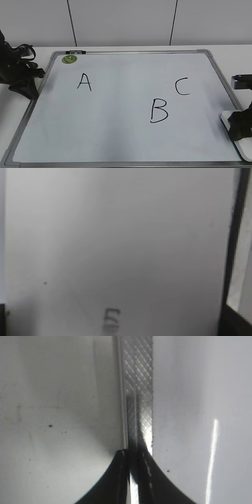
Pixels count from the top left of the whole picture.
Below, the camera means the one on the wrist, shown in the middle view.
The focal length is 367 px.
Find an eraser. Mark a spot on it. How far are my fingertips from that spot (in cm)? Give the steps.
Where the fingertips would meet: pixel (108, 326), depth ≈ 12.1 cm
Eraser: pixel (115, 233), depth ≈ 9.7 cm
Ahead = object depth − fingertip depth = 9.7 − 12.1 = -2.4 cm
Right of the fingertips ≈ 0.2 cm
Down from the fingertips ≈ -3.0 cm
Total distance = √(ahead² + right² + down²) = √((-2.4)² + 0.2² + (-3.0)²) = 3.8 cm
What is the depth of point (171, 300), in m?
0.10
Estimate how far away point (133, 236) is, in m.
0.10
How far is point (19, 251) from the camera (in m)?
0.10
